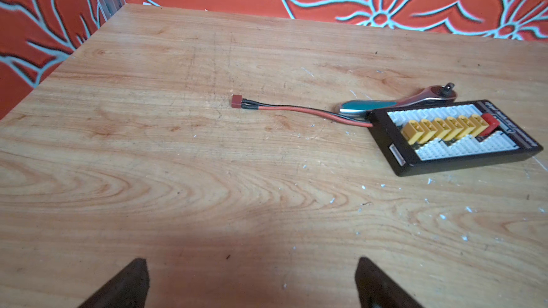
**L/R offset to the connector board at column 463, row 135 from the tips? Tell me briefly.**
Should be 8.0 inches to the right.

**find the forward offset of the connector board at column 463, row 135 from the fingertips along the gripper's axis
Tell me briefly.**
Around 4.8 inches to go.

**on the wrist cam picture how far up or down is the connector board at column 463, row 135 from where the fingers aim
Tell me briefly.**
Move 0.3 inches up.

